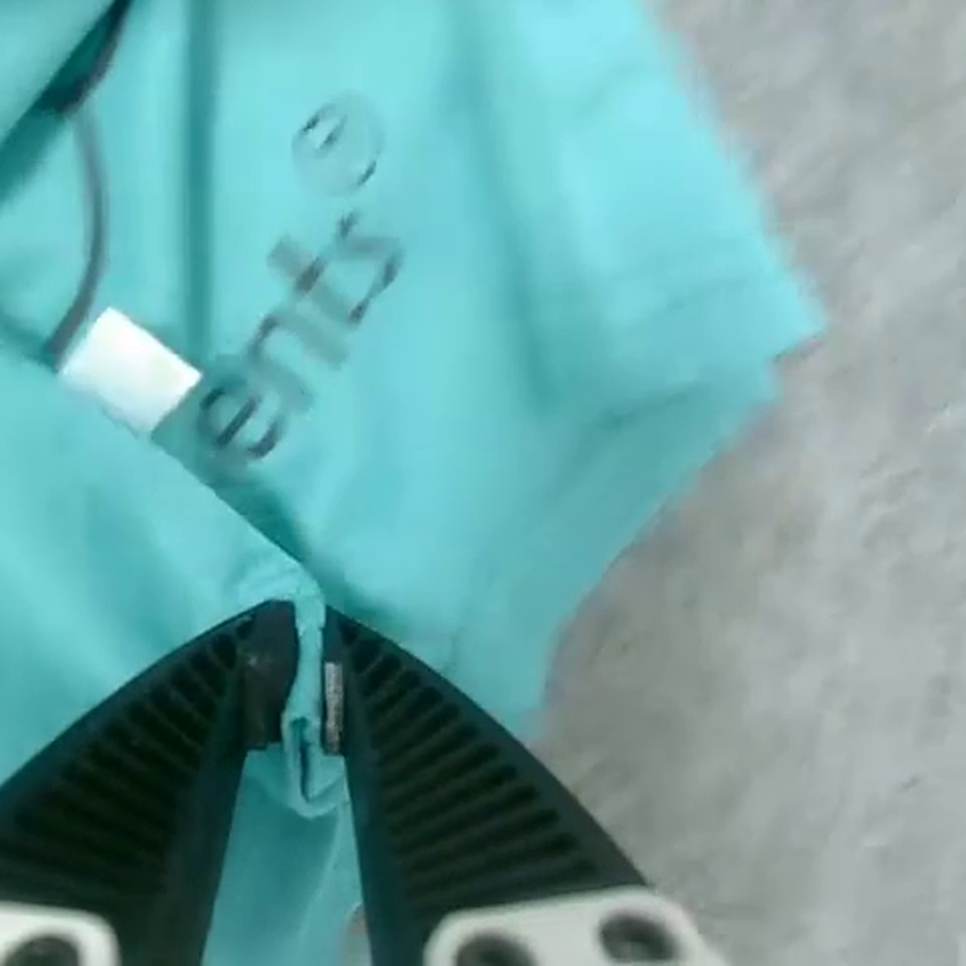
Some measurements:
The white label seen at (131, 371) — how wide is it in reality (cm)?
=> 1.6 cm.
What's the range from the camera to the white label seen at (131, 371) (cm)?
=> 12.6 cm.
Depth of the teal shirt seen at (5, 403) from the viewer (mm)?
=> 122 mm.
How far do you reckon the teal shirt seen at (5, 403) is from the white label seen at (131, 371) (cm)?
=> 1.7 cm.
